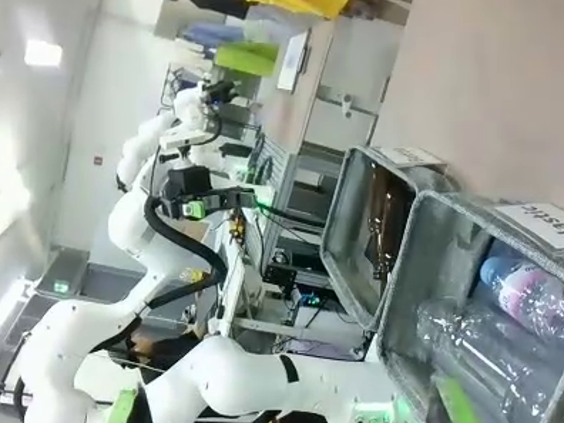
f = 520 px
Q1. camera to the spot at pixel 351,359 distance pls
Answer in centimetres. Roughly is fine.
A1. 101

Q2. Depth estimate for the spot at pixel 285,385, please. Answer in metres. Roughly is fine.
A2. 0.92

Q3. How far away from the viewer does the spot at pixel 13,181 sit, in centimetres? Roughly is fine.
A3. 391

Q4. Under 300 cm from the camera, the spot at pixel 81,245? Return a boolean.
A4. false

